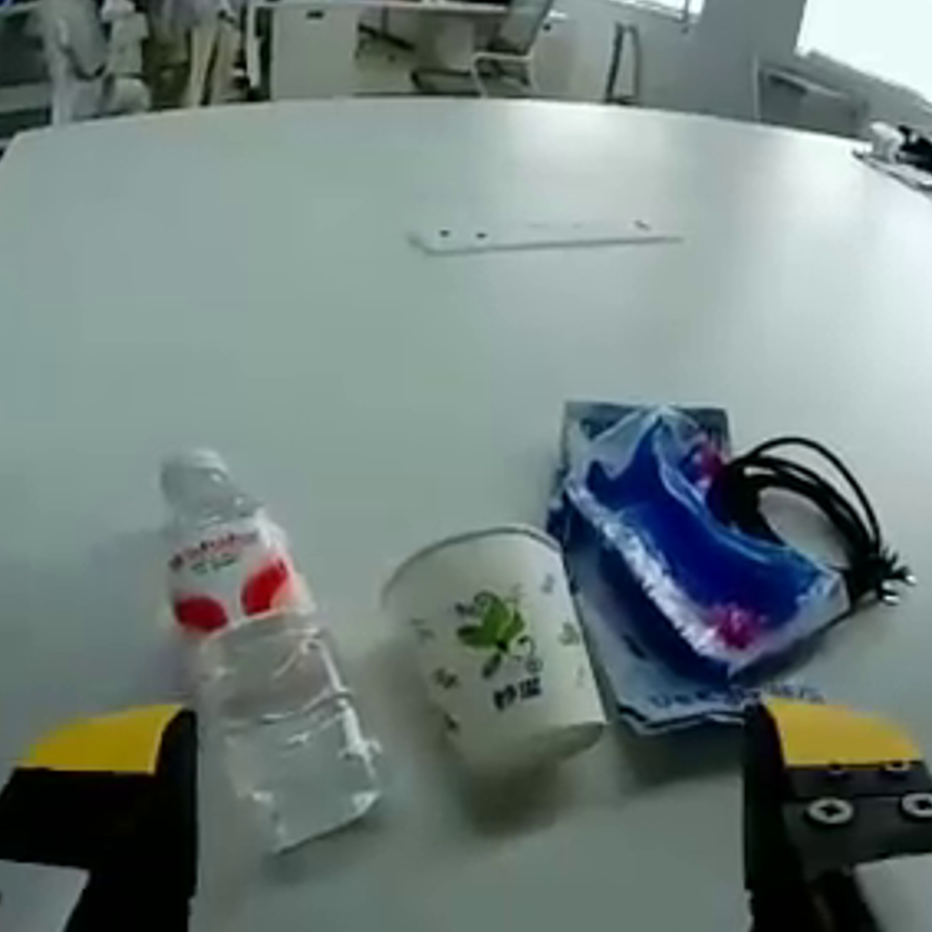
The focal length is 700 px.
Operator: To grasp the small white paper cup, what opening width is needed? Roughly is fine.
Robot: 6 cm
